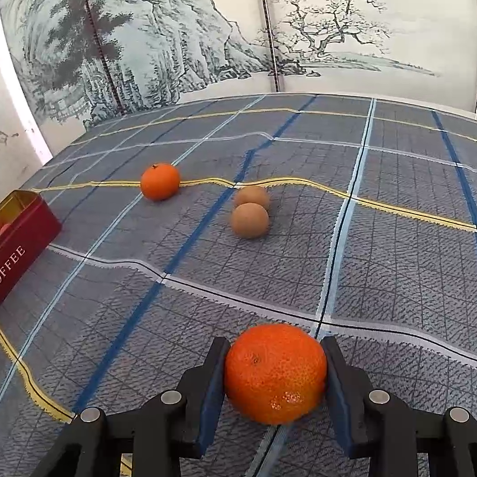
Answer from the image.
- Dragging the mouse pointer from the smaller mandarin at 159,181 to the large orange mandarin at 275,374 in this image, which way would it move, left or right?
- right
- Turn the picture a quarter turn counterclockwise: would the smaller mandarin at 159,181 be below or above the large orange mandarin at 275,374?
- below
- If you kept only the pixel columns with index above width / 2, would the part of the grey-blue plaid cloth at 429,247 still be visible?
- yes
